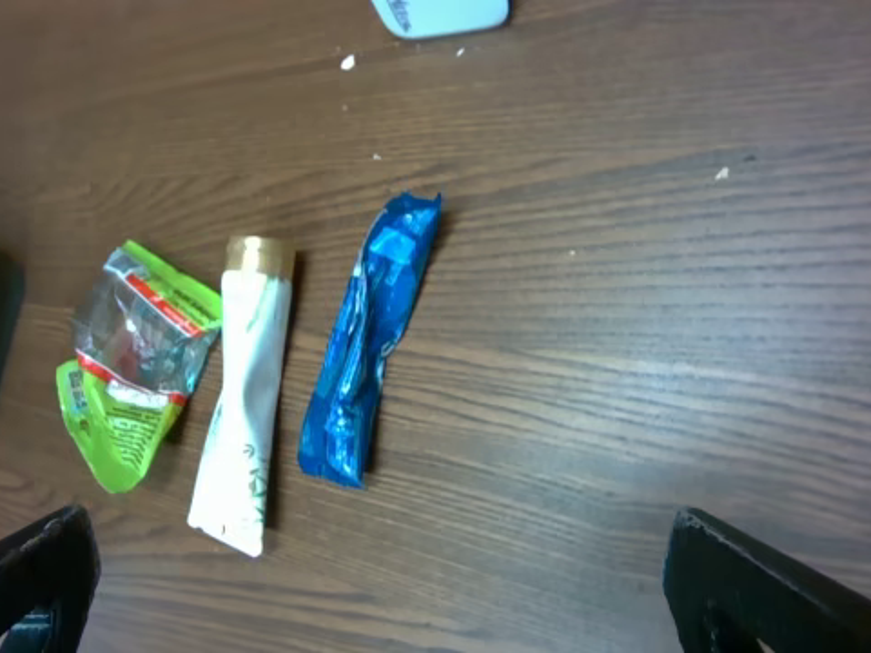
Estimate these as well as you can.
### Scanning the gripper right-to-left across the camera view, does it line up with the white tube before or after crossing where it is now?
After

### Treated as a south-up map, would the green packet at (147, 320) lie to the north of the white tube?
No

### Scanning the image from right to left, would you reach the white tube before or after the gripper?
After

